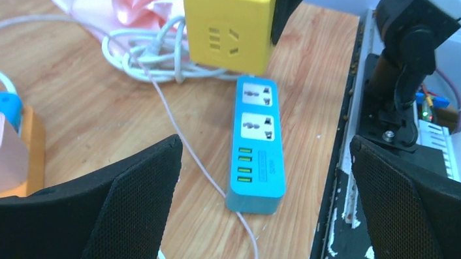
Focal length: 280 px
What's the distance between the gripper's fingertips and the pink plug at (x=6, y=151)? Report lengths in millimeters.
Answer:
approximately 191 millimeters
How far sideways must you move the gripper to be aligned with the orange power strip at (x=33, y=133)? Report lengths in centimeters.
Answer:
left by 21.6 centimeters
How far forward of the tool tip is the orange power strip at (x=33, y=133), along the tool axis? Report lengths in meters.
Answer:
approximately 0.060 meters
